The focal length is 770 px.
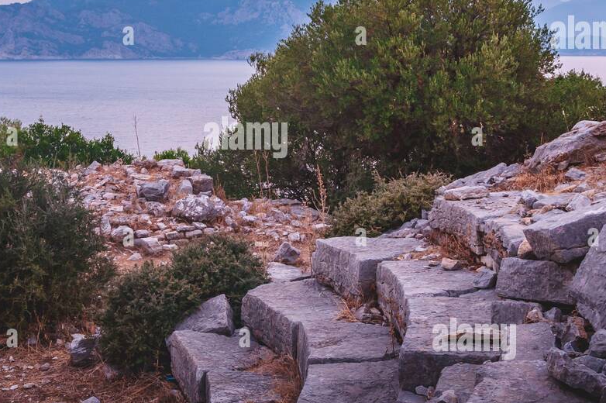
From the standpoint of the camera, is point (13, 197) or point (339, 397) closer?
point (339, 397)

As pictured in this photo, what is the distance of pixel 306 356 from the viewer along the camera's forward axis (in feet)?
22.5

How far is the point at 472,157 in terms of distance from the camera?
13756 mm

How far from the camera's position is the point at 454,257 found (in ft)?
26.5

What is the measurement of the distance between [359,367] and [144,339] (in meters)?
2.48

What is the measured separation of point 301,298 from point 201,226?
4904 millimetres

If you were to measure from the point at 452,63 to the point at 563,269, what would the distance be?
7566 millimetres

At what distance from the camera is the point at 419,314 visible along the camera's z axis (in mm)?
6427

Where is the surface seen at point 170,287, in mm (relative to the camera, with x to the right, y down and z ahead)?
(-1421, 921, 8237)

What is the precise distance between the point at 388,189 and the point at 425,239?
168 cm

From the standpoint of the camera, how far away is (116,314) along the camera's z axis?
26.1ft

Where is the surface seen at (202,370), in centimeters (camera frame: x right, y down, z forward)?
(-90, 152, 692)

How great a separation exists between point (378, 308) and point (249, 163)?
8.72 metres

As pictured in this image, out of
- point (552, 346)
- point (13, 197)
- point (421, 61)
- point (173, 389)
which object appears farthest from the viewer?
point (421, 61)

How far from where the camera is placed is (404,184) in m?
10.4

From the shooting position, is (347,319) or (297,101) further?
(297,101)

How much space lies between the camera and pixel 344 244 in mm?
8667

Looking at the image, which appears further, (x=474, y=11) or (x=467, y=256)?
(x=474, y=11)

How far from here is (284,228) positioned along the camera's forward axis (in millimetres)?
13288

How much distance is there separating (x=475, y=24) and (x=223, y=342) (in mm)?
8691

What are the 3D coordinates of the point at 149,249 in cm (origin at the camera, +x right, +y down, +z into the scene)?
(-236, 74, 1170)

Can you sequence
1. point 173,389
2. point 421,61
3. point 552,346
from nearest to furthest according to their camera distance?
point 552,346, point 173,389, point 421,61

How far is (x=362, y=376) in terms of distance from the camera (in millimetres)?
6267
